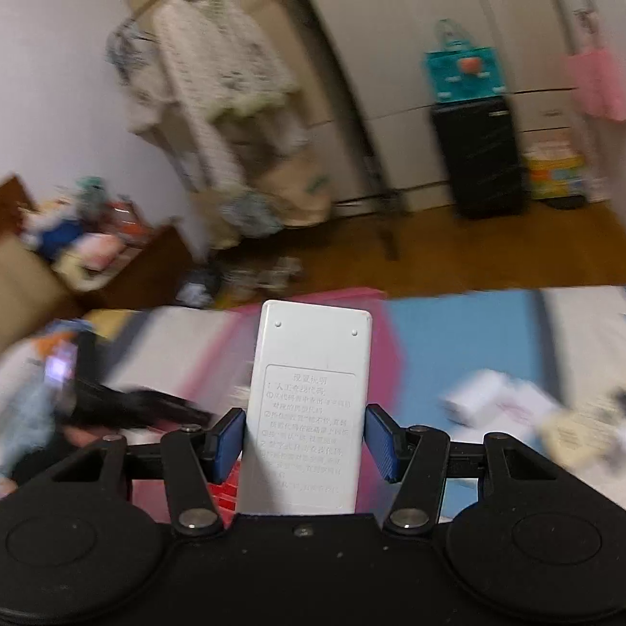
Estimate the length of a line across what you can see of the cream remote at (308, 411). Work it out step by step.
Real span ≈ 4.3 cm
Edge pixels: (248, 405), (363, 418)
Span in the image = √((363 - 248)² + (418 - 405)²) = 116 px
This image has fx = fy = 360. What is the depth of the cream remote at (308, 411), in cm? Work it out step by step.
Distance from the camera = focal length × real span / span in the image = 360 × 4.3 / 116 = 13.3 cm
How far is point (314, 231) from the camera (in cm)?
196.2
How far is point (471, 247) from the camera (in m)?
1.308
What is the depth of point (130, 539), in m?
0.048
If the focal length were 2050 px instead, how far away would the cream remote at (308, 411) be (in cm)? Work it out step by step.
Distance from the camera = focal length × real span / span in the image = 2050 × 4.3 / 116 = 76.0 cm
